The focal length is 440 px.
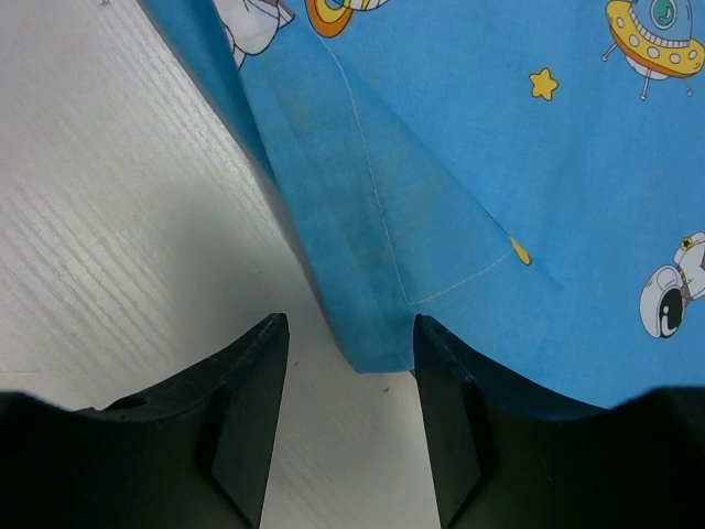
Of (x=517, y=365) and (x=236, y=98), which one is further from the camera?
(x=517, y=365)

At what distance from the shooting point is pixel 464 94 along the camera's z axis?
0.164 meters

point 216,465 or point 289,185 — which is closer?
point 216,465

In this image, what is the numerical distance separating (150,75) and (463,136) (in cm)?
11.1

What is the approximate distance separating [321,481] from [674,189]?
0.209 m

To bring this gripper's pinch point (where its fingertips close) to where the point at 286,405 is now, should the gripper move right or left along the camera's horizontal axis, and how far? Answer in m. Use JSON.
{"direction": "left", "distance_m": 0.023}

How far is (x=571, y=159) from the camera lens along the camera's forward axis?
0.601ft

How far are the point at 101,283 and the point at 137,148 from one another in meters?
0.044

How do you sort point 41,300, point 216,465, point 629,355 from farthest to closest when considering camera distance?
point 629,355
point 41,300
point 216,465

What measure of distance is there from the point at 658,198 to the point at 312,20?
0.176m

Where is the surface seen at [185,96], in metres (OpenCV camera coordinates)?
(-0.051, -0.052, 0.136)

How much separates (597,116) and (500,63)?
53mm

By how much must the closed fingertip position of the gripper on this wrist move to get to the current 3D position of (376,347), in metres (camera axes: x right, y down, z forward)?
(0.010, 0.011, 0.016)

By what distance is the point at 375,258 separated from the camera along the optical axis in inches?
6.23

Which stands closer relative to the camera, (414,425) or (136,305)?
(136,305)

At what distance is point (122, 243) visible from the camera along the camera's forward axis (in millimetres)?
136

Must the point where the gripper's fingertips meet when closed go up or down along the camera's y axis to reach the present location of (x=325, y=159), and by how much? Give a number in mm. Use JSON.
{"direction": "up", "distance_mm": 56}

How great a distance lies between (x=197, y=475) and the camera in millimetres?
67

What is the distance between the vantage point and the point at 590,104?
0.183 m

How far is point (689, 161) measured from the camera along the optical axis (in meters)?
0.205

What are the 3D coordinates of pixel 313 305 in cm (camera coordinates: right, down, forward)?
(-1.3, 1.6, 15.8)

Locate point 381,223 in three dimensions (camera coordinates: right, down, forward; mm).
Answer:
(12, -14, 156)

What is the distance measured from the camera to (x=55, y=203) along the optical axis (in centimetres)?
12.9

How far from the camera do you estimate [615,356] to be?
20.7 cm

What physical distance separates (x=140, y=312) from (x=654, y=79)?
23.3 cm

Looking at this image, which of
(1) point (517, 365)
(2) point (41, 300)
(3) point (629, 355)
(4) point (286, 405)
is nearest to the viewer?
(2) point (41, 300)

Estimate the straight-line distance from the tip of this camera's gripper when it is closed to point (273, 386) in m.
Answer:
0.036
